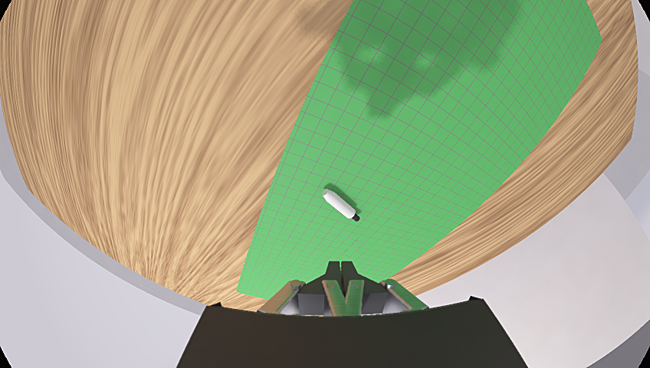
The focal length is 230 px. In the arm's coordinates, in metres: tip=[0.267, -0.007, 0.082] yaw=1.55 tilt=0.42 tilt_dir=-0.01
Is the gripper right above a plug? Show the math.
Plug: pixel (339, 205)
Going straight down, the gripper lands at: (335, 172)
Gap right in the image ~ 0.005 m
Gap up in the image ~ -0.026 m
Image right, in the arm's axes = (cos(yaw), sin(yaw)) = (cos(1.55), sin(1.55)) = (0.021, 1.000)
Image up, in the arm's axes = (-sin(yaw), cos(yaw)) = (-1.000, 0.021)
Move = gap right * image right + gap up * image up = 0.005 * (0.021, 1.000) + (-0.026) * (-1.000, 0.021) = (0.026, 0.004) m
New position = tip + move = (0.267, -0.007) + (0.026, 0.004) = (0.293, -0.003) m
Distance to move = sqrt(0.026**2 + 0.004**2) = 0.026 m
Lined up (within 0.02 m)? 0.026 >= 0.02, so no
